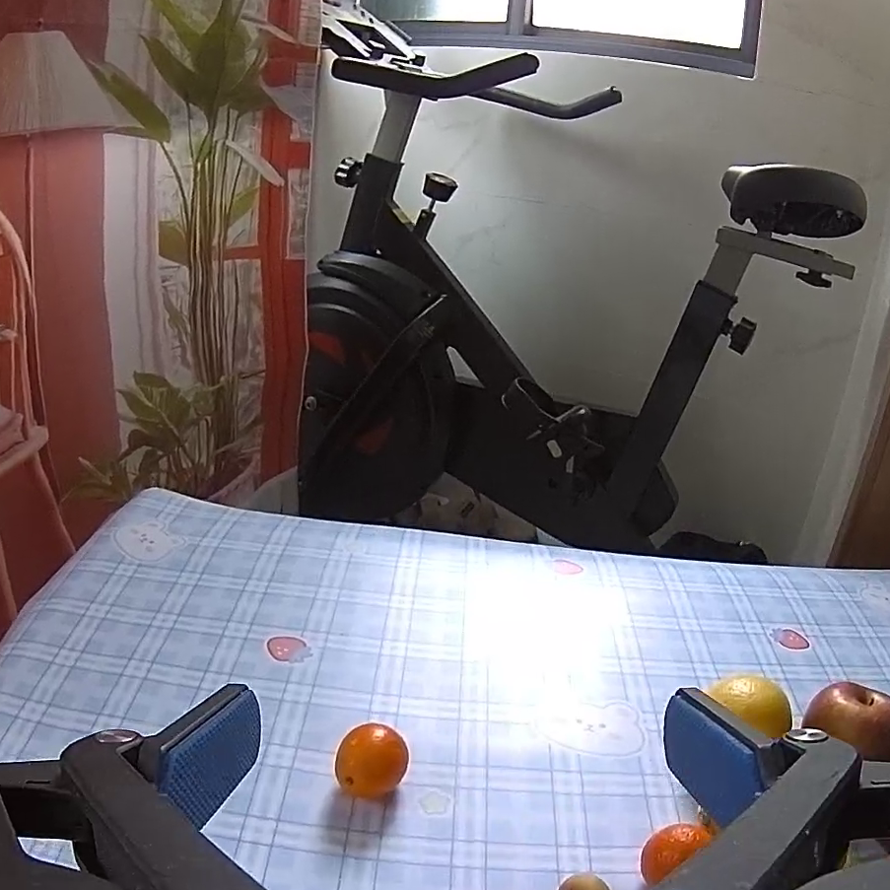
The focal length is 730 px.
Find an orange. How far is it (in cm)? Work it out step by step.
Pixel: (373, 755)
Endpoints: (335, 756), (407, 765)
Size in the image = √((407 − 335)² + (765 − 756)²) = 73 px
Physical size ≈ 3.5 cm
Distance = focal length × physical size ÷ size in the image = 730 × 3.5 ÷ 73 = 35.0 cm
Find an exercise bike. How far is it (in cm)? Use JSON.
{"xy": [388, 421], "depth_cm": 127.0}
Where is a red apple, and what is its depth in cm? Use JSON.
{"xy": [865, 718], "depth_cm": 33.9}
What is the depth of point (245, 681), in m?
0.41
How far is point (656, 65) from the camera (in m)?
1.07
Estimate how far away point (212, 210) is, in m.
0.90
